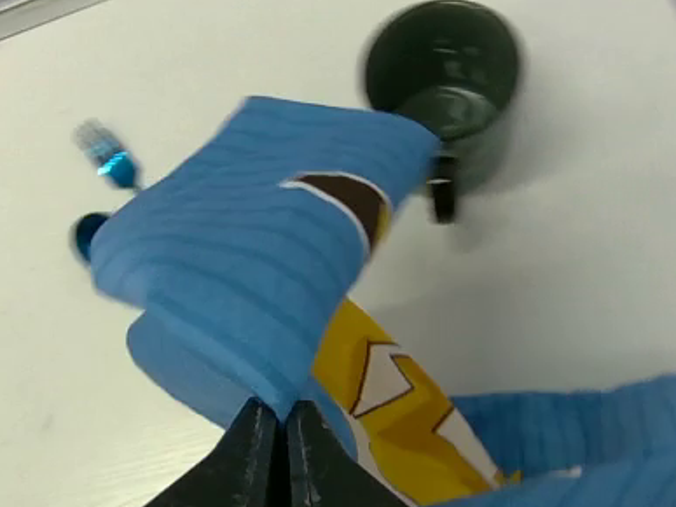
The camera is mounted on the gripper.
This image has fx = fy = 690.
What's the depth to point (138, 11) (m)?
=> 0.561m
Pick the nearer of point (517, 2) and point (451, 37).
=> Point (451, 37)
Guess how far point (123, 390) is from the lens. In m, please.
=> 0.455m
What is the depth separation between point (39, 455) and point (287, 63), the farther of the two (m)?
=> 0.070m
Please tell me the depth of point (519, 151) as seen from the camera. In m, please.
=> 0.465m
